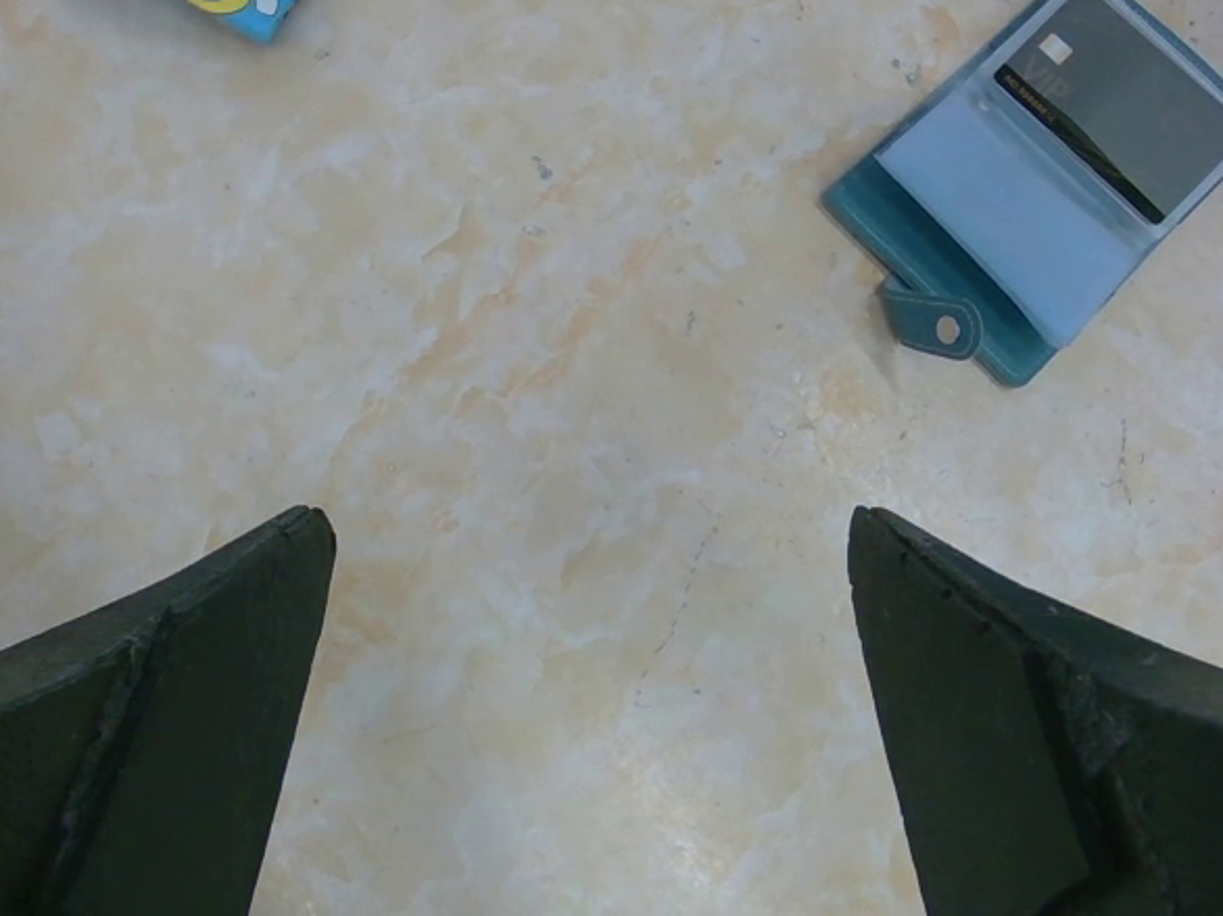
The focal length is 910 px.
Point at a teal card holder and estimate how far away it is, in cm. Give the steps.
Location: (1048, 165)
Edge pixels: (941, 88), (1128, 276)
Span in pixels = √((1128 − 941)² + (276 − 88)²) = 265 px
Actual span ≈ 10.1 cm
Distance from the camera = focal length × actual span ÷ span in pixels = 910 × 10.1 ÷ 265 = 34.7 cm
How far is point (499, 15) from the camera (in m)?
0.357
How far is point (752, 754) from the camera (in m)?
0.312
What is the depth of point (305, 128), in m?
0.344
